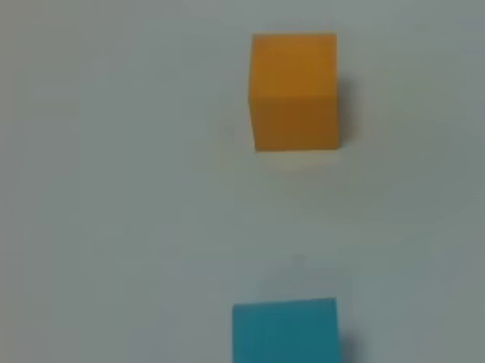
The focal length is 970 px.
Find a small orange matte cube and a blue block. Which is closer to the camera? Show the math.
Small orange matte cube: at (294, 86), depth: about 40.6 cm
Blue block: at (287, 350), depth: about 33.0 cm
Compare the depths: 33.0 < 40.6
Closer: blue block
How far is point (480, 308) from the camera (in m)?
0.372
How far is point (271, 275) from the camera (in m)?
0.387
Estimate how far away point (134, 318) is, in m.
0.379
